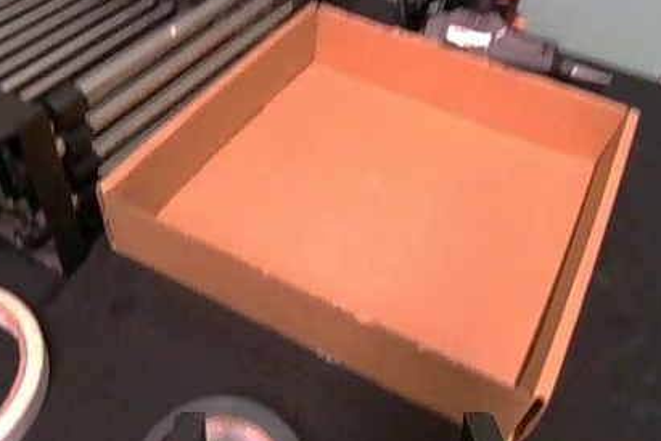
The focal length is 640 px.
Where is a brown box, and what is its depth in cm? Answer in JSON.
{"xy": [393, 198], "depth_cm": 33.4}
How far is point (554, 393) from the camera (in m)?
0.262
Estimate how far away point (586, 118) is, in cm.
35.0
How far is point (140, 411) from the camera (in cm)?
24.6
